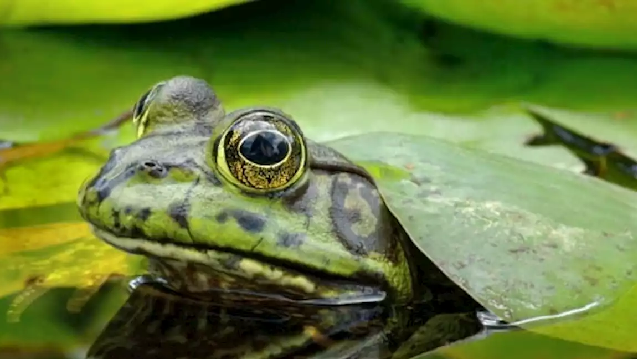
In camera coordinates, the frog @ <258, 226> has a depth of 189mm.
